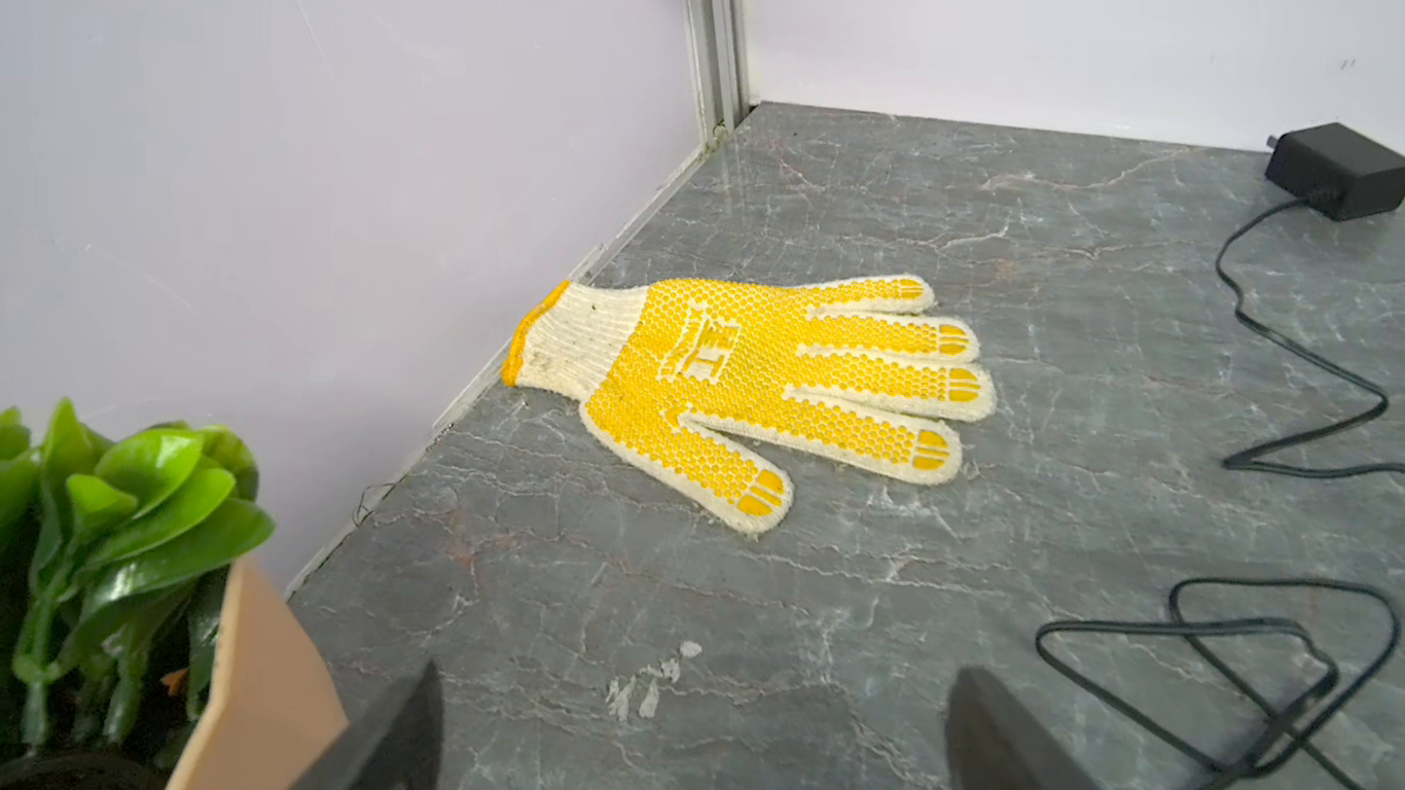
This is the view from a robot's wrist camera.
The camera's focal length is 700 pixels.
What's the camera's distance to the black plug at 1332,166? 35.8 centimetres, roughly.
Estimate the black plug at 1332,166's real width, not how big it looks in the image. 4.2 centimetres or so.
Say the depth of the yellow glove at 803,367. Roughly 33.7 centimetres.
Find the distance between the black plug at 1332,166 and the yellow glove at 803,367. About 29.3 centimetres apart.
